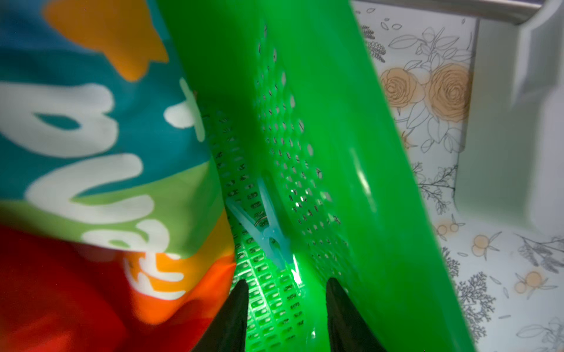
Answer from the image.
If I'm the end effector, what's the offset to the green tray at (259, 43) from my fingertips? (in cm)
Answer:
1.0 cm to the left, 9.6 cm up, 1.9 cm forward
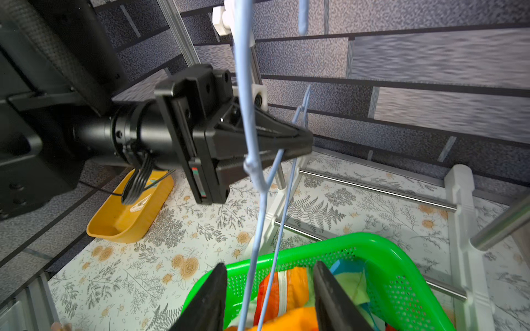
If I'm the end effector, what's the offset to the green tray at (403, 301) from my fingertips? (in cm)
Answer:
21.6 cm to the right, 22.3 cm down, 11.4 cm forward
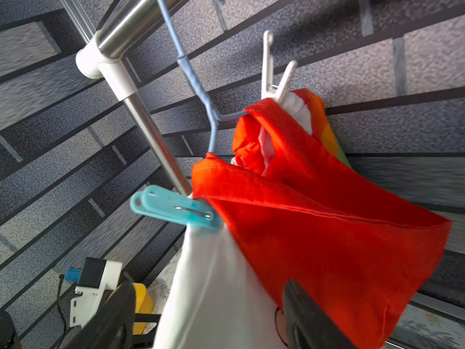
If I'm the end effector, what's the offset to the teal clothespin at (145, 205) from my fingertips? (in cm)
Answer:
3.0 cm to the left, 2.4 cm up, 2.5 cm forward
